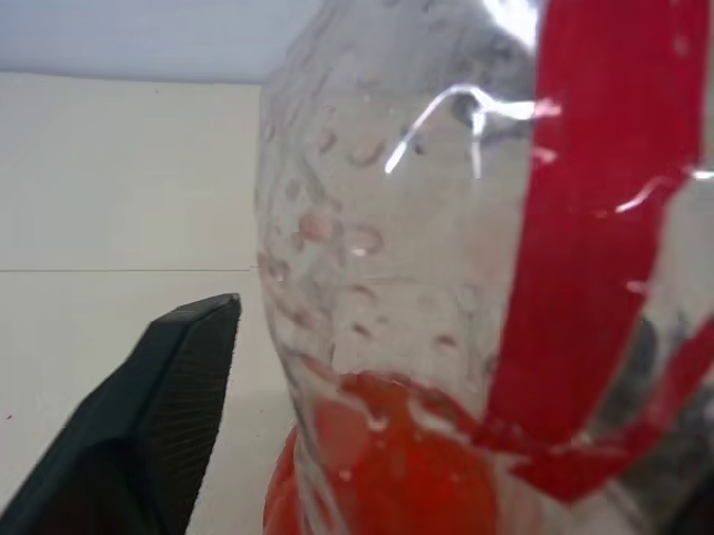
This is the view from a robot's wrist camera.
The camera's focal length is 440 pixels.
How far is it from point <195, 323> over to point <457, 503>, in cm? 5.0
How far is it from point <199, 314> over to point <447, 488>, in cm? 5.0
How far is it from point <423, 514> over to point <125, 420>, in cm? 4.3
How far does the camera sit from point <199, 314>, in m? 0.078
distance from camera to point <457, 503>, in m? 0.062
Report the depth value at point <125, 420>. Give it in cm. 5.9
